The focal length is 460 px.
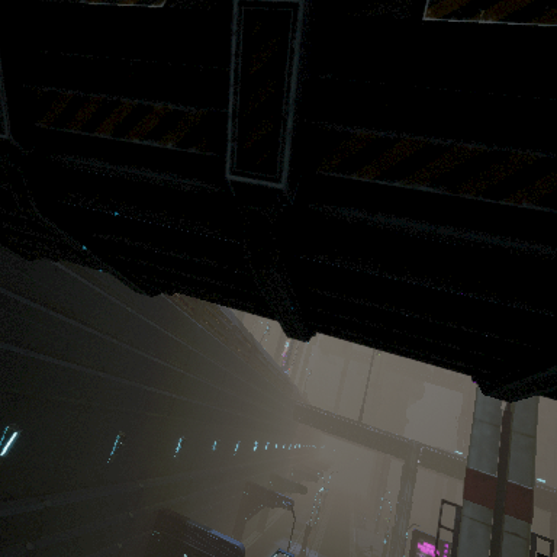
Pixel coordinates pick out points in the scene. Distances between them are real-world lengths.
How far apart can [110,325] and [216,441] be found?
1594cm

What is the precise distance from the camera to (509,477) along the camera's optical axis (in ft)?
64.4

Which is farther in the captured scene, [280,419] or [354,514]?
[354,514]

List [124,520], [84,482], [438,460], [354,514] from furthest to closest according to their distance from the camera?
[354,514] > [438,460] > [124,520] > [84,482]

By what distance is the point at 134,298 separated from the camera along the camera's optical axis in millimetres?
13373

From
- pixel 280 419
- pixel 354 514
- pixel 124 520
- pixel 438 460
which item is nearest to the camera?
pixel 124 520

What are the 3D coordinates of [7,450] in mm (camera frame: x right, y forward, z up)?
(-5817, 10020, -3639)

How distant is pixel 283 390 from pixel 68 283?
39.2 meters

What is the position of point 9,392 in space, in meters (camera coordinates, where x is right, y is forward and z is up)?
(-5.64, 9.61, -2.36)

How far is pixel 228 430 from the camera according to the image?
94.4 ft

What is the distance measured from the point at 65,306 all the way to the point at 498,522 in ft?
56.5

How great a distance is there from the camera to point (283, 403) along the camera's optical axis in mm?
46993

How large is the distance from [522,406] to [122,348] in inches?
621

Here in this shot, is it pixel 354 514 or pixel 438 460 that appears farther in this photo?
pixel 354 514

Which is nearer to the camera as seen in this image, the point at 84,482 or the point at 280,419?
the point at 84,482

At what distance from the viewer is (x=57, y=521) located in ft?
40.8

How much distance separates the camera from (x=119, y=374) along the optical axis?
45.2ft

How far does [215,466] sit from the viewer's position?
2777 cm

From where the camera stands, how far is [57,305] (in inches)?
396

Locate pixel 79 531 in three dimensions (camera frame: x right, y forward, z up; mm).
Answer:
(-5727, 13858, -7079)

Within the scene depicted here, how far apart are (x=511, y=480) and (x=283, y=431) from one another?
33084mm

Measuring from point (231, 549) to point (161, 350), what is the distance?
839 cm

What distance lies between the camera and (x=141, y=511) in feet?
59.6
